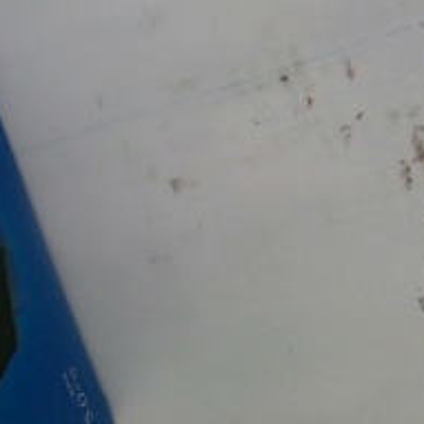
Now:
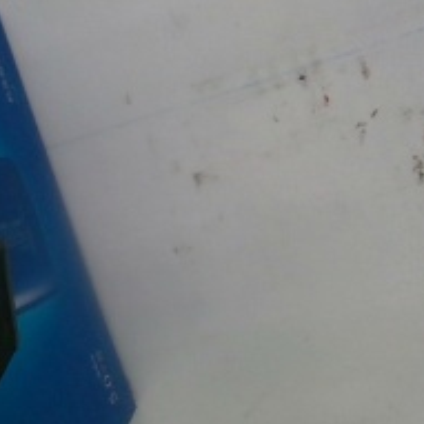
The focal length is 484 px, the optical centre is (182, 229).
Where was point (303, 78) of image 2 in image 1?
[285, 79]
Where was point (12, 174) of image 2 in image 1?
out of view
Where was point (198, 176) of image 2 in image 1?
[176, 182]
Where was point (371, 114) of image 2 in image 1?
[357, 116]
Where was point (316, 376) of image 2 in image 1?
[301, 389]
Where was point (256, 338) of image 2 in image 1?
[238, 351]
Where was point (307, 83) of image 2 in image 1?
[289, 84]
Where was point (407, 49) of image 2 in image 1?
[393, 49]
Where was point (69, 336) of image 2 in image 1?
[39, 356]
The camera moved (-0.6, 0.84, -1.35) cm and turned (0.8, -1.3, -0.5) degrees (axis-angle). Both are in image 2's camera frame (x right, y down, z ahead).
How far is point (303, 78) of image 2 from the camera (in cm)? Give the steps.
Same point in image 1: (285, 79)
Lens distortion: small
Without the rotation = (285, 79) rotated by (-0.8, 1.3, 0.5) degrees = (297, 87)
Disparity in y = 87 - 78 = 9 px, too small to triangulate
Estimated depth ~ 25.3 cm
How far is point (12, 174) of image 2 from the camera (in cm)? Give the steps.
Same point in image 1: out of view, so can't triangulate
Estimated depth ~ 22.3 cm
